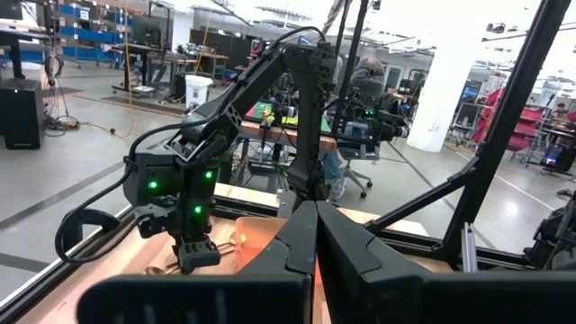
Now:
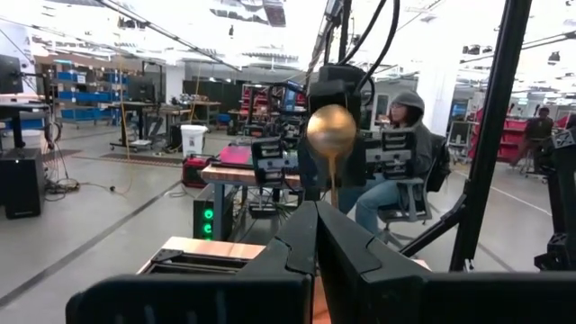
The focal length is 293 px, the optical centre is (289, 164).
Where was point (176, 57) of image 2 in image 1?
[186, 3]
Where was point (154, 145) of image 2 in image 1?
[157, 93]
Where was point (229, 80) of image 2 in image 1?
[238, 34]
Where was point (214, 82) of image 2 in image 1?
[223, 35]
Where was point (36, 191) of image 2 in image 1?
[36, 124]
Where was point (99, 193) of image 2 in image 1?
[99, 134]
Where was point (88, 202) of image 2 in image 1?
[88, 142]
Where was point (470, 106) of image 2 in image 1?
[482, 89]
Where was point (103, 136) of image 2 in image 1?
[106, 78]
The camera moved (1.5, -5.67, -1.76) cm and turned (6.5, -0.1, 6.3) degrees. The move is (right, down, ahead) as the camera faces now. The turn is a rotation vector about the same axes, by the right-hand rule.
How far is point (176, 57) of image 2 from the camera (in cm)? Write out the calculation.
Same point in image 1: (186, 3)
Lens distortion: small
With the camera's turn undone = (186, 3) rotated by (-6.5, 0.1, -6.3) degrees = (177, 55)
Shift in y = 55 − 57 = -2 px, too small to triangulate
Estimated depth ≈ 531.2 cm
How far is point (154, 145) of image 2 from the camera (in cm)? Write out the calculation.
Same point in image 1: (157, 93)
Lens distortion: small
With the camera's turn undone = (157, 93) rotated by (-6.5, 0.1, -6.3) degrees = (155, 142)
Shift in y = 142 − 145 = -3 px, too small to triangulate
Estimated depth ≈ 572.2 cm
